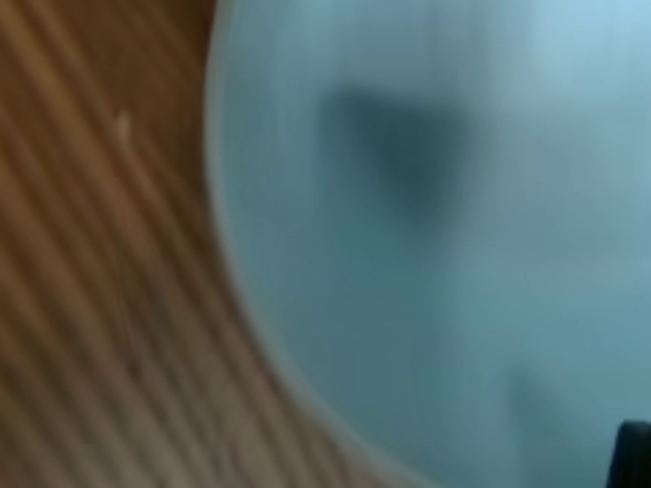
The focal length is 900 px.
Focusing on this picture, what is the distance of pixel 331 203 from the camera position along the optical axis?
0.146m

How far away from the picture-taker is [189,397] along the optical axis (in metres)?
0.170

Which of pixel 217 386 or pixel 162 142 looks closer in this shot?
pixel 162 142

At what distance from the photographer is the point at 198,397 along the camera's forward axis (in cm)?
17.0

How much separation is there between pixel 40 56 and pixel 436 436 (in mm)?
82

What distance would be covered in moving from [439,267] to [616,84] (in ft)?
0.134

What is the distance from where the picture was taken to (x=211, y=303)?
16.0cm

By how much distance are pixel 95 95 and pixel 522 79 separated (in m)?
0.068

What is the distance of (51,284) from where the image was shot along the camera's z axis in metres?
0.156

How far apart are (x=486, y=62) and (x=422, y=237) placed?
30 millimetres

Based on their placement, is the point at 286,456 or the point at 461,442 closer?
the point at 461,442

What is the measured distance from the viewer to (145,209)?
150mm

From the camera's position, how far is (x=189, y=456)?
0.177m

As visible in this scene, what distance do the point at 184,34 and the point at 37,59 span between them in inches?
0.92

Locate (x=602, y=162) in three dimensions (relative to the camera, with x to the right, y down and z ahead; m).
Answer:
(0.046, -0.014, 0.151)

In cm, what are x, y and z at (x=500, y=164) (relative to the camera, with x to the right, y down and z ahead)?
(2.9, -1.3, 14.9)

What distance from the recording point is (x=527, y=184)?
0.497 feet

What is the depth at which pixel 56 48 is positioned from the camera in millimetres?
135

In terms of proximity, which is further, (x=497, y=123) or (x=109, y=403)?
(x=109, y=403)

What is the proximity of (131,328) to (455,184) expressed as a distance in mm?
62

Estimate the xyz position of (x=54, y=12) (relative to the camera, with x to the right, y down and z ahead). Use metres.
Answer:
(-0.041, -0.035, 0.132)
